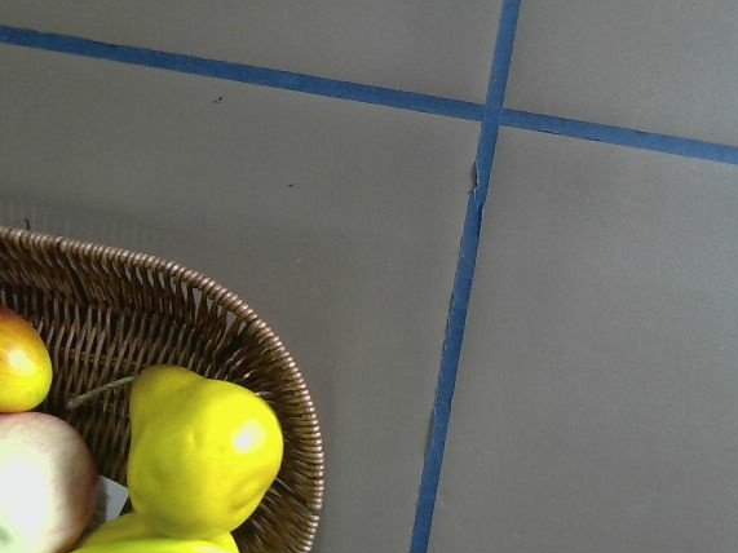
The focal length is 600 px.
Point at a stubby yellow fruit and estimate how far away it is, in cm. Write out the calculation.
Location: (23, 355)
Edge pixels: (26, 321), (26, 410)
Apparent span = 410 - 321 = 89 px
Real span ≈ 4.6 cm
Distance = focal length · real span / apparent span = 600 · 4.6 / 89 = 31.0 cm
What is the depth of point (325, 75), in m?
0.349
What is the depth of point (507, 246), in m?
0.352
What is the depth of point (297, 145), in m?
0.350
